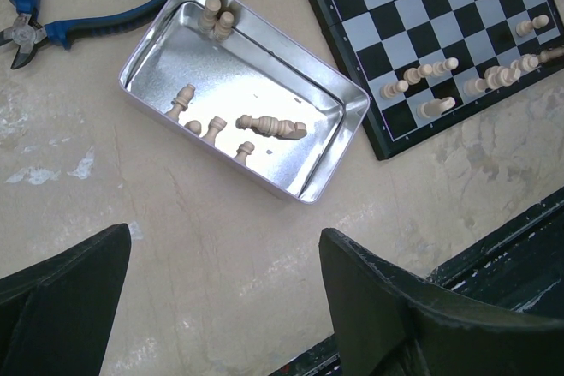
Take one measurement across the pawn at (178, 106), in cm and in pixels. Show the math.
Real span ≈ 3.5 cm
Edges: (172, 119), (190, 84)
Span in pixels = sqrt((190 - 172)^2 + (119 - 84)^2) = 39 px
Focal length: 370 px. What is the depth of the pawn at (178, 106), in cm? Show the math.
Distance from the camera = focal length * real span / span in pixels = 370 * 3.5 / 39 = 33.2 cm
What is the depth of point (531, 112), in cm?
43.0
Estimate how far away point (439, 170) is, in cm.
39.9
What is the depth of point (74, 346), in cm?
9.7
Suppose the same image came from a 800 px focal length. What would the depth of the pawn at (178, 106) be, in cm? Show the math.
Distance from the camera = focal length * real span / span in pixels = 800 * 3.5 / 39 = 71.8 cm
